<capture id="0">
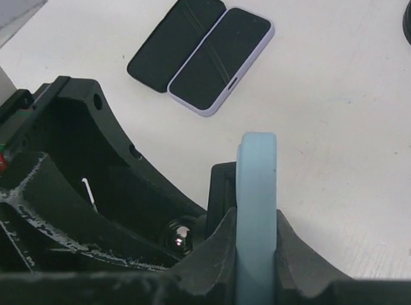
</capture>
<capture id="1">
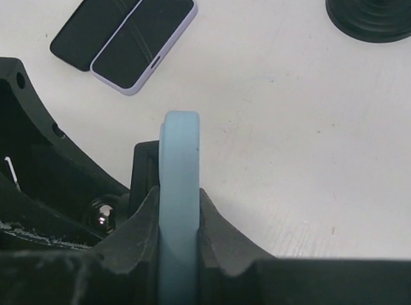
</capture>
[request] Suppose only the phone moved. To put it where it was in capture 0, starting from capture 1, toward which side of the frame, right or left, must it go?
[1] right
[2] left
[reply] [1] right
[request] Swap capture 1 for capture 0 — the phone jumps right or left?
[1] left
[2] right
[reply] [2] right
